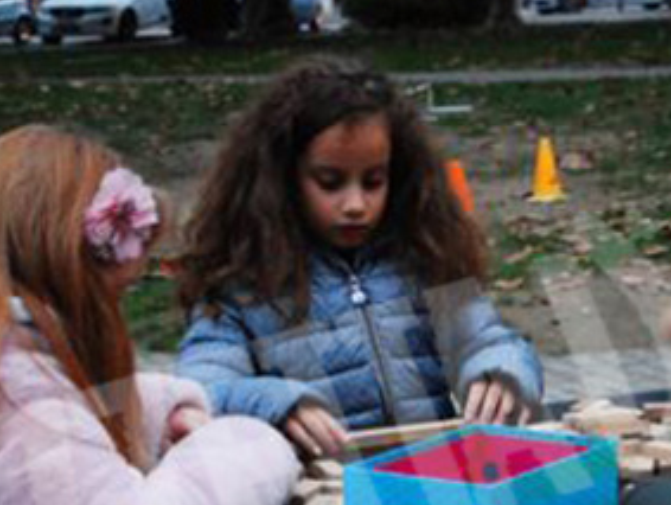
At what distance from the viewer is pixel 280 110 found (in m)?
3.83

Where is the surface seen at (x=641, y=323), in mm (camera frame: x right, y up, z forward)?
(1446, -334, 9906)

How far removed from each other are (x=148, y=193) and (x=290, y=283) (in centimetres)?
106

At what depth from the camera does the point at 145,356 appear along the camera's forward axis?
31.1ft

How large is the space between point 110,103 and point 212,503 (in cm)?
1747

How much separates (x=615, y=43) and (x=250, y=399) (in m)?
24.1

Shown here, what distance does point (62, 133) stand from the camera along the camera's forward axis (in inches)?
109

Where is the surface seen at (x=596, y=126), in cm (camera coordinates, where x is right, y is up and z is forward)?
(206, 99, 1661)

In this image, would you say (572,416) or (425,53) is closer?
(572,416)

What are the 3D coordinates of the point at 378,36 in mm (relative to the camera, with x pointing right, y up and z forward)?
(651, 3250, 32091)

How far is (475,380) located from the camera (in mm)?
3706

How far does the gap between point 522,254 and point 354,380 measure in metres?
7.90

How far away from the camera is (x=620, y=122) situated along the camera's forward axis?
1684 centimetres

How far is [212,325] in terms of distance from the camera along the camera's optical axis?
383cm

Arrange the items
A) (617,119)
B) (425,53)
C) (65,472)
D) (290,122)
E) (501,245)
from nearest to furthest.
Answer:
1. (65,472)
2. (290,122)
3. (501,245)
4. (617,119)
5. (425,53)

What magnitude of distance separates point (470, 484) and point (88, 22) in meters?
36.9

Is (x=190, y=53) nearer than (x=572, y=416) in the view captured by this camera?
No

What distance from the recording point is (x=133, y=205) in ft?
8.85

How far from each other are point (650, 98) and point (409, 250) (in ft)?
48.6

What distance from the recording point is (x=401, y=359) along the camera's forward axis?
3.88 metres

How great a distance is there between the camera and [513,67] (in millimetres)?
23587

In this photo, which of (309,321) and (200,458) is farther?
(309,321)

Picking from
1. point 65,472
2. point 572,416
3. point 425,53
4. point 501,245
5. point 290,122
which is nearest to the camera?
point 65,472
